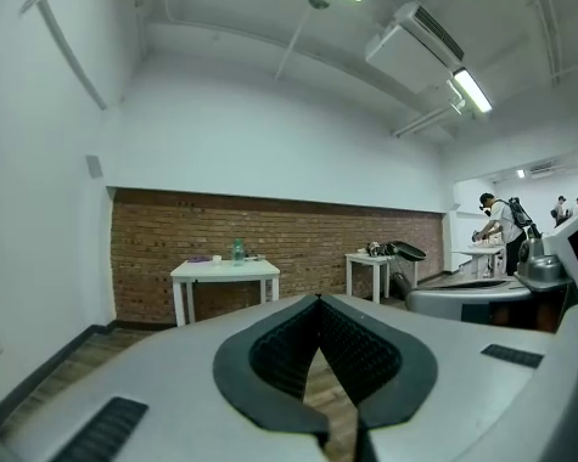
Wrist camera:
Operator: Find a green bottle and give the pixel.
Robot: (x=237, y=251)
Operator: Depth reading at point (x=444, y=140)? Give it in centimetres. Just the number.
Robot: 310
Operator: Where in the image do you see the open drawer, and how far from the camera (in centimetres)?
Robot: Can't see any open drawer.
